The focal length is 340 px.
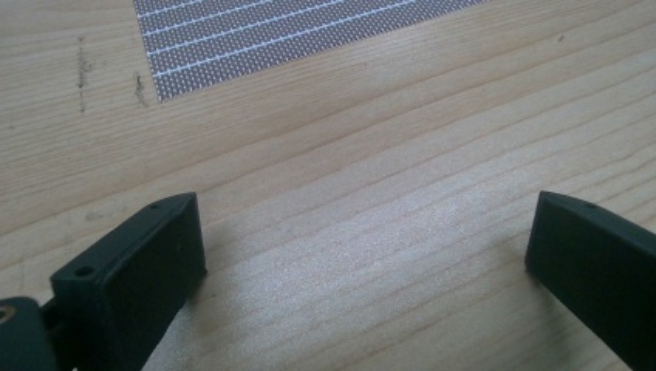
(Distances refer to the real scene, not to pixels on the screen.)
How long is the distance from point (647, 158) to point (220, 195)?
5.63 inches

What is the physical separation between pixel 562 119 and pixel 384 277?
0.286 ft

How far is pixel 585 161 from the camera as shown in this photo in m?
0.112

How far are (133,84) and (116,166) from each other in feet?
0.118

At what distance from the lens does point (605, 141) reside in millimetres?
115

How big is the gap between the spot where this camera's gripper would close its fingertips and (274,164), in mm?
31

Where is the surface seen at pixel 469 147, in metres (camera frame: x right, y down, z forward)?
(0.049, -0.013, 0.115)

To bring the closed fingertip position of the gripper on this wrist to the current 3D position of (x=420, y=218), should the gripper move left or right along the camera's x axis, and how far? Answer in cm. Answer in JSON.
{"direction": "right", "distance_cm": 1.8}

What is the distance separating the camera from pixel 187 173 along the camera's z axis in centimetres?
11.2

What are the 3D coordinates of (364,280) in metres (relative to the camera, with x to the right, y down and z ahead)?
(0.011, 0.028, 0.097)

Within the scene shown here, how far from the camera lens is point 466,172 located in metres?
0.111

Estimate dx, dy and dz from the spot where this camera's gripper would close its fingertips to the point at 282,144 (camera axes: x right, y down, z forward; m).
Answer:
(-0.026, -0.021, 0.004)

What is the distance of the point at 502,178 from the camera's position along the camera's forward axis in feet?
0.361

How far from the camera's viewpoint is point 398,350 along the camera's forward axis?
0.089 m

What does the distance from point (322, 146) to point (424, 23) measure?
0.242 feet

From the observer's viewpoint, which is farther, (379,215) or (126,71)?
(126,71)

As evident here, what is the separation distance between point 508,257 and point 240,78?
0.366ft

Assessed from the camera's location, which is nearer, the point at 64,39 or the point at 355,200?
the point at 355,200

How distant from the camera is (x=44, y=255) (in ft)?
0.331

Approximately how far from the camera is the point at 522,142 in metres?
0.115

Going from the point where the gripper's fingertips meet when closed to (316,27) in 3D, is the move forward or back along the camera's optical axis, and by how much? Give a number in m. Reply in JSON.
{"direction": "forward", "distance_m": 0.028}

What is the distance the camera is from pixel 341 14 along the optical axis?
14.4 centimetres

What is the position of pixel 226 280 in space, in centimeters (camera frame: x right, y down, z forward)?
(-2.9, 2.8, 9.7)

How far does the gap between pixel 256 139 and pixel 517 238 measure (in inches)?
3.55

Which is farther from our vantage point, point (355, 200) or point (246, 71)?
point (246, 71)
